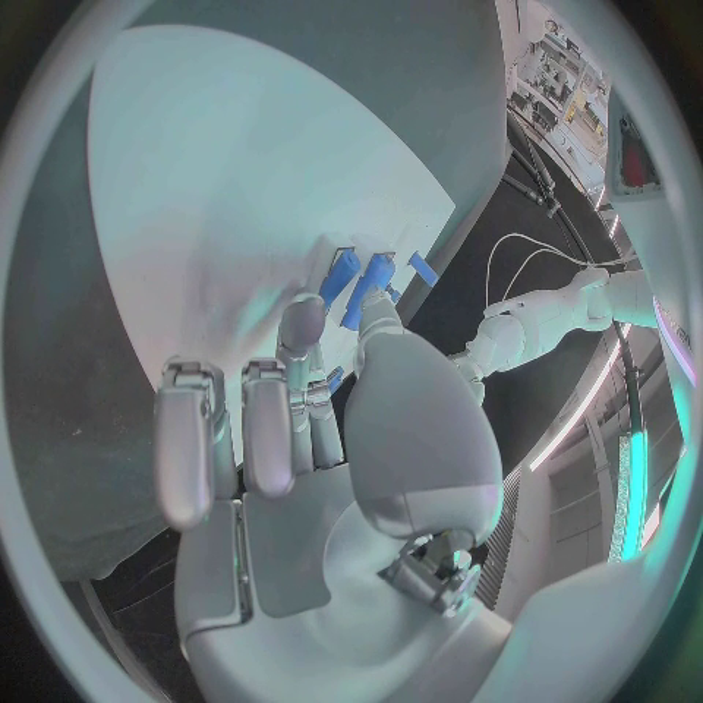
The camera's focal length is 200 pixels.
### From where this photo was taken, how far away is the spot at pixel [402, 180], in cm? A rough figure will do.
13 cm or so.

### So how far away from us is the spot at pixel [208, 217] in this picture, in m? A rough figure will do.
The depth is 0.06 m.

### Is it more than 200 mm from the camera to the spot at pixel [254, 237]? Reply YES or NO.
NO.

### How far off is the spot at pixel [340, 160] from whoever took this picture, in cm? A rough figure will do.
Roughly 9 cm from the viewpoint.

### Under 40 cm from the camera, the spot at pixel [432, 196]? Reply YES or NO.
YES.

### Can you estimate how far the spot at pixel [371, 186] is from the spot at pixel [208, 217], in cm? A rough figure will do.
Somewhere around 10 cm.

